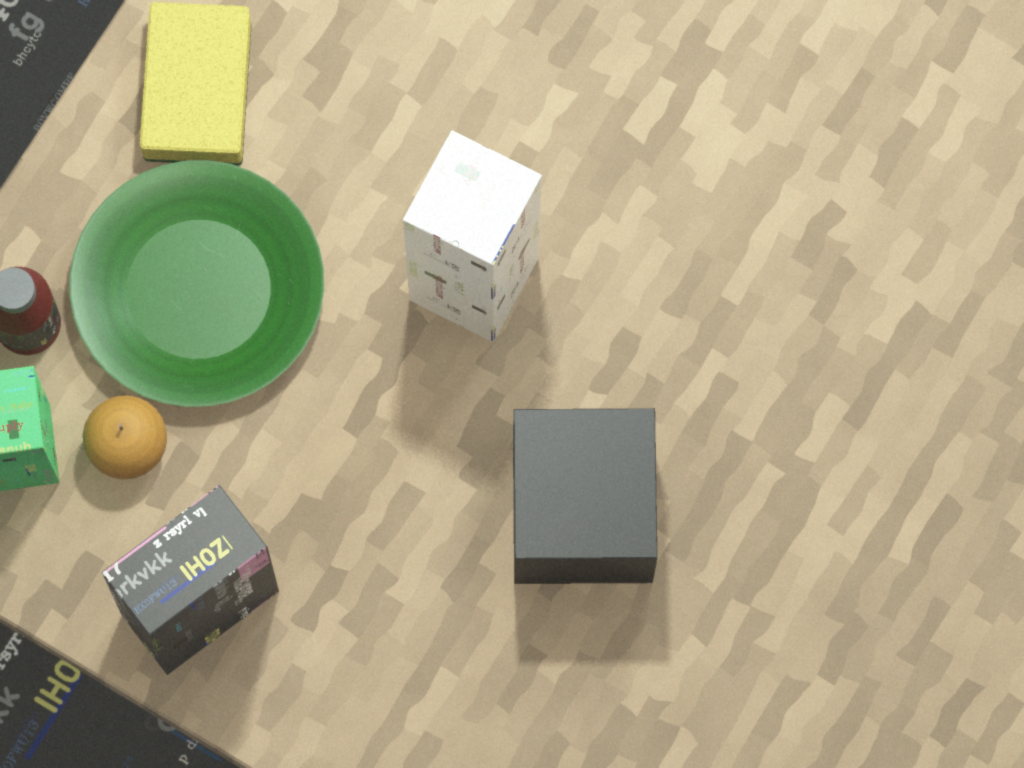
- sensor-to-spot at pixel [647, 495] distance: 2.93 m
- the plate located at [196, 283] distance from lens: 3.06 m
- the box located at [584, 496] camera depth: 2.93 m
